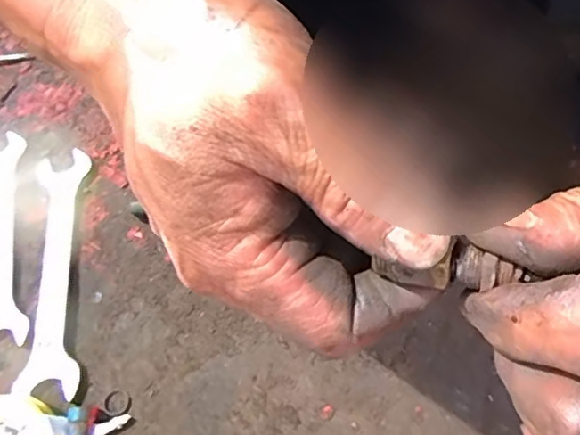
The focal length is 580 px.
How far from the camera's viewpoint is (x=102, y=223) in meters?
0.525

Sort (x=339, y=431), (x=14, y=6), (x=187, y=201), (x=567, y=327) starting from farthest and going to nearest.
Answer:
(x=339, y=431), (x=14, y=6), (x=187, y=201), (x=567, y=327)

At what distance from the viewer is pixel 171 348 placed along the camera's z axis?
0.468 meters

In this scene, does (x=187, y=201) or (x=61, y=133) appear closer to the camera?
(x=187, y=201)

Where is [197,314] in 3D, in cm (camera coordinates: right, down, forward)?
(-7.2, 7.7, 47.8)

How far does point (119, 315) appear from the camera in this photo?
19.10 inches

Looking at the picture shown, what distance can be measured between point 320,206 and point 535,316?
58mm

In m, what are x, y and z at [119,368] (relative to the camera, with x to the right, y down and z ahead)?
(-0.128, 0.115, 0.465)

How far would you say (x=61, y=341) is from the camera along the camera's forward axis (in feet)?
1.560

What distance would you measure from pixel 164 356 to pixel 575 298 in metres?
0.392

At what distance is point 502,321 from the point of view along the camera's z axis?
0.135 metres

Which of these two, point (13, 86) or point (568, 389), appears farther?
point (13, 86)

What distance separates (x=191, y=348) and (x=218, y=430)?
0.216 feet

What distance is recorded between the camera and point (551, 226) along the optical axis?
0.447 feet

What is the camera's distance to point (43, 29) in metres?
0.170

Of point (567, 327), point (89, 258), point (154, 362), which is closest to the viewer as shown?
point (567, 327)

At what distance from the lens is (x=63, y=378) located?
46.2 cm

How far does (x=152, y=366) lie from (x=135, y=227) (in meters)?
0.122

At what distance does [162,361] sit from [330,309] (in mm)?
341

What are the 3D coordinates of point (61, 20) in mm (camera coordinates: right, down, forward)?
(-61, -53, 165)

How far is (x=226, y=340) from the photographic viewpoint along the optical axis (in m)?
0.464

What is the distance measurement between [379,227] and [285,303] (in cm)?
3.2

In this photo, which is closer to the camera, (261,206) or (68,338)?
(261,206)
